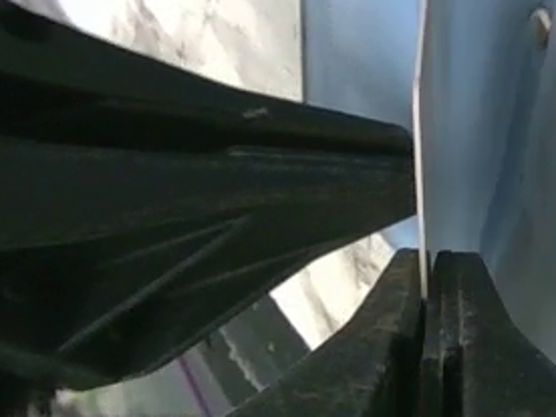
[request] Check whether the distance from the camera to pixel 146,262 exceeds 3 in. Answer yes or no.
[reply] yes
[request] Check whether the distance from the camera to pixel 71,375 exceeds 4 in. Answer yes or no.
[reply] yes
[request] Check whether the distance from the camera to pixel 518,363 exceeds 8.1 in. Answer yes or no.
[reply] no
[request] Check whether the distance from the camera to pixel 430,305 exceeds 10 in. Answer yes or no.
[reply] no
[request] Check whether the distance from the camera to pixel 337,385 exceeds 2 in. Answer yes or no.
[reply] yes
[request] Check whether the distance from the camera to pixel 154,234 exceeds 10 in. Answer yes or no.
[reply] no
